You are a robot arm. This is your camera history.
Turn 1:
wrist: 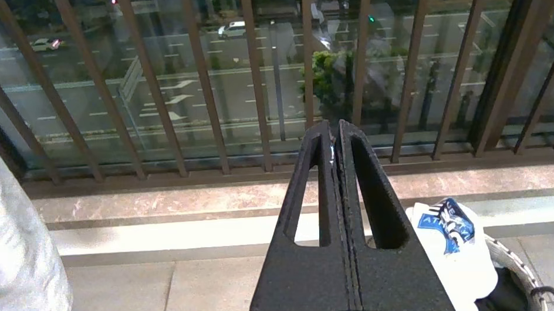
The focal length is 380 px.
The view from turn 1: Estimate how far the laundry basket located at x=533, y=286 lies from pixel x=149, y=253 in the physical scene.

112.8 cm.

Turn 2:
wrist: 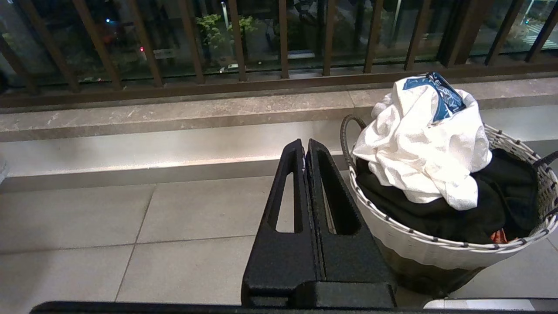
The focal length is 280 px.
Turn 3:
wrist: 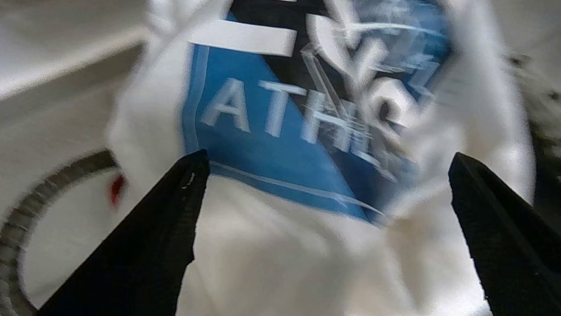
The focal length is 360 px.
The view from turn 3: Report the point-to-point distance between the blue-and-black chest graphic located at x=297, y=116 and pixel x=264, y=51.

2.3 cm.

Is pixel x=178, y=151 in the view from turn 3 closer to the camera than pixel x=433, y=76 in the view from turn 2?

Yes.

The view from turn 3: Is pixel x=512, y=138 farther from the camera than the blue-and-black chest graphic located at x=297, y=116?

Yes.

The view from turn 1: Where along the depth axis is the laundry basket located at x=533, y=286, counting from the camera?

82.1 cm.

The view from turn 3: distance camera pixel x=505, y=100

14.7 cm.

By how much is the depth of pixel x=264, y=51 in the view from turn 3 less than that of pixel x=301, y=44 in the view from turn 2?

71.9 cm.

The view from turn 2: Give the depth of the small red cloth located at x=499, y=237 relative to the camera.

50.9 cm.

